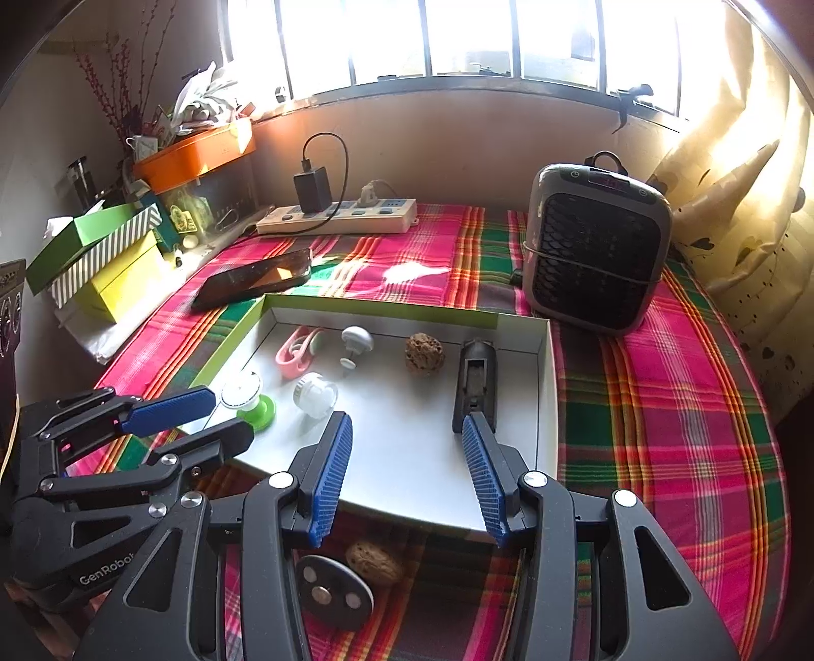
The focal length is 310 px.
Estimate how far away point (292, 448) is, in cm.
19.0
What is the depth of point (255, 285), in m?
0.326
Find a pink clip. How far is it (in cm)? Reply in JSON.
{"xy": [295, 353], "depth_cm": 23.1}
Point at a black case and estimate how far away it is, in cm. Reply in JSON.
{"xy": [475, 382], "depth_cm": 19.2}
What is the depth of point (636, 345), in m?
0.225
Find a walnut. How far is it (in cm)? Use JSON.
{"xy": [425, 354], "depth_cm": 20.7}
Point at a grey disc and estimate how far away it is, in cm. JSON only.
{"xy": [333, 592], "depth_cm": 11.0}
